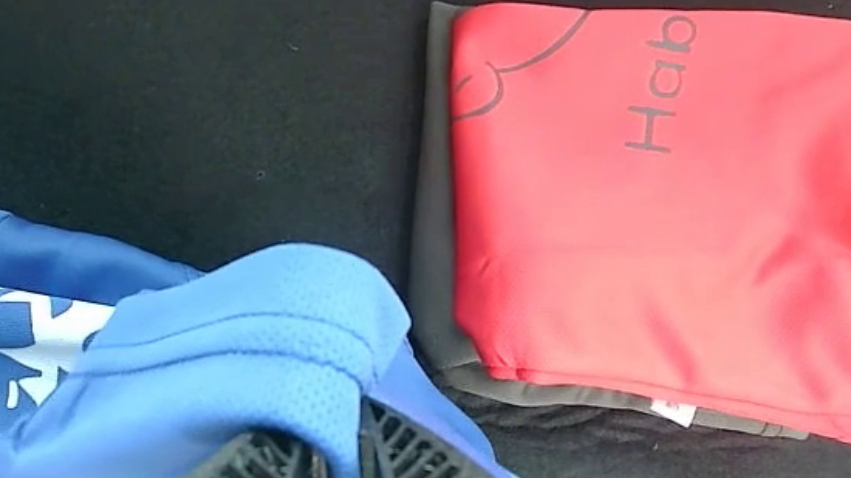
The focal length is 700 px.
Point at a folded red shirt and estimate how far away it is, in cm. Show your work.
Pixel: (659, 201)
Edge pixels: (639, 411), (657, 9)
Size in pixels = sqrt((657 - 639)^2 + (411 - 9)^2) = 402 px
Physical size: about 14.3 cm
Distance from the camera = focal length * physical size / size in pixels = 700 * 14.3 / 402 = 24.9 cm
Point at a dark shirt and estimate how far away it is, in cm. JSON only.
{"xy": [434, 291], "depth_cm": 24.8}
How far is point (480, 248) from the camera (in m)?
0.230
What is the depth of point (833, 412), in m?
0.229
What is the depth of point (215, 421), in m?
0.122
